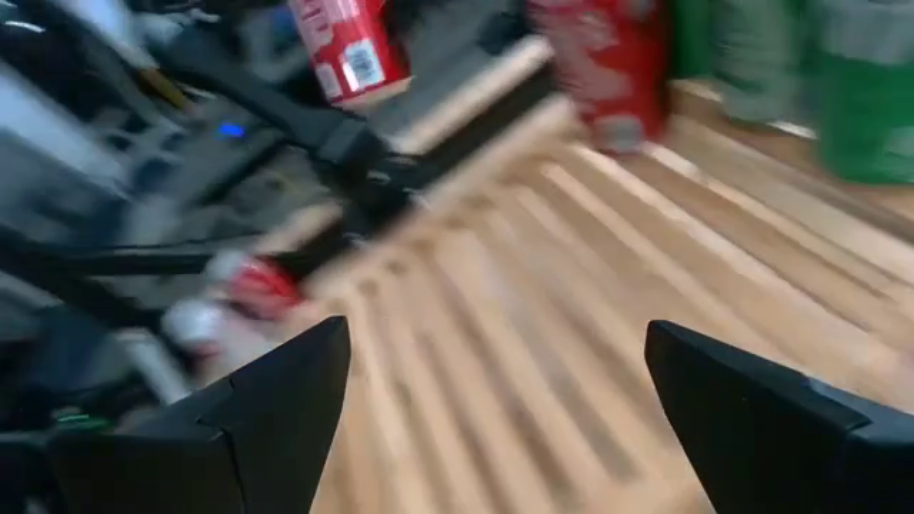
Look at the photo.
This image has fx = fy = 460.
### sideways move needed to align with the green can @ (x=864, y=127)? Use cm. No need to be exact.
right: 16

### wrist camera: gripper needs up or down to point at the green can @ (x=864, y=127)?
up

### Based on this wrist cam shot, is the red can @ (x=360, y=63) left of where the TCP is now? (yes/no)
Yes

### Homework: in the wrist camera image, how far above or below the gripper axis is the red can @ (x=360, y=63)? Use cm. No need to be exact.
up: 7

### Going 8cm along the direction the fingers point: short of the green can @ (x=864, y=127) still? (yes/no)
Yes

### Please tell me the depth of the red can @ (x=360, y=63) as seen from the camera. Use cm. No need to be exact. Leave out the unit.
31

